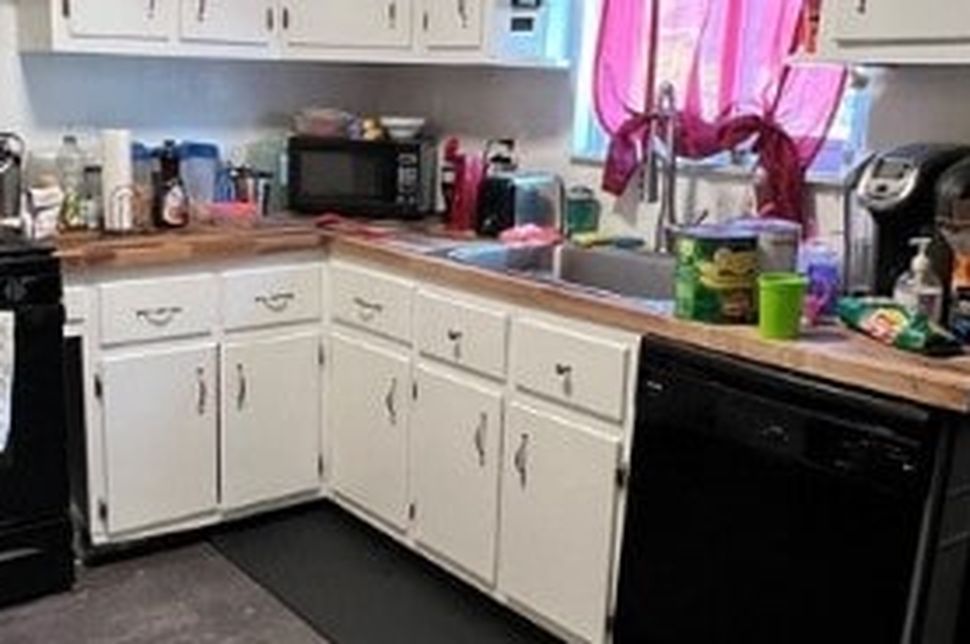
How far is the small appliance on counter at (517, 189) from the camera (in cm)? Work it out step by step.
Edge pixels: (497, 140), (497, 240)
True span ≈ 30.1 cm
Span in pixels = 240 - 140 = 100 px
Focal length ≈ 1070 px
Depth = focal length · true span / span in pixels = 1070 · 30.1 / 100 = 322.1 cm
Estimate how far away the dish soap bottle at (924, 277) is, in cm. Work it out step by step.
Edge pixels: (926, 234), (917, 333)
True span ≈ 19.1 cm
Span in pixels = √((926 - 917)² + (333 - 234)²) = 99 px
Depth = focal length · true span / span in pixels = 1070 · 19.1 / 99 = 206.4 cm
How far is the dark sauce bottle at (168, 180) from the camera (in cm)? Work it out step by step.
Edge pixels: (171, 141), (171, 230)
True span ≈ 26.7 cm
Span in pixels = 230 - 141 = 89 px
Depth = focal length · true span / span in pixels = 1070 · 26.7 / 89 = 321.0 cm
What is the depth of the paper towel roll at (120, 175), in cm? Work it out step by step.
Edge pixels: (118, 129), (117, 235)
True span ≈ 30.6 cm
Span in pixels = √((118 - 117)² + (235 - 129)²) = 106 px
Depth = focal length · true span / span in pixels = 1070 · 30.6 / 106 = 308.9 cm
